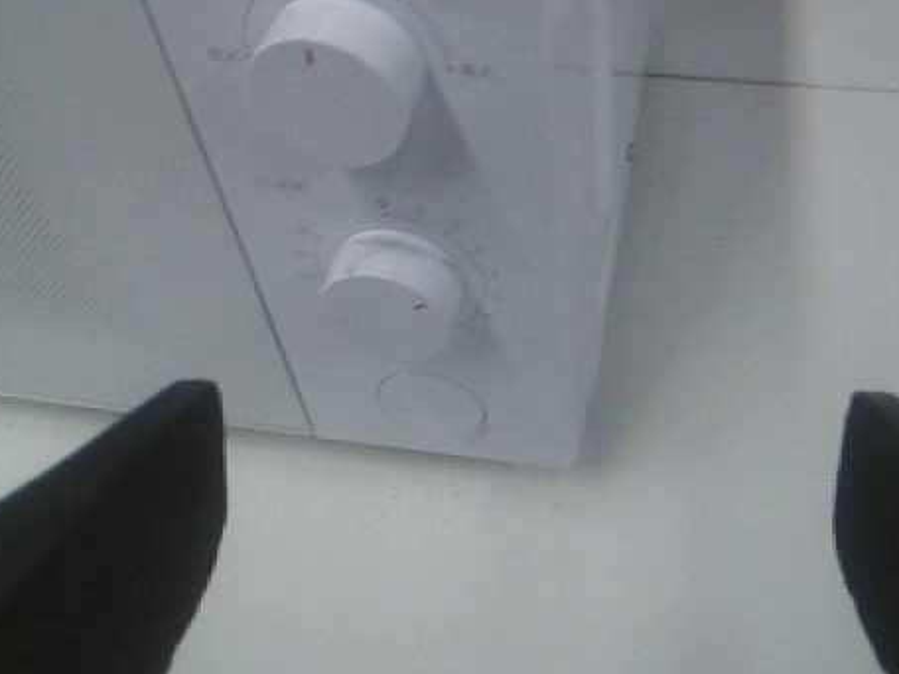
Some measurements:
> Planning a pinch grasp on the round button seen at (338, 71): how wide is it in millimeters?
approx. 34 mm
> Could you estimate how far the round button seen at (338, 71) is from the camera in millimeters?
approx. 207 mm
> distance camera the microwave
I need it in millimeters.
approx. 204 mm
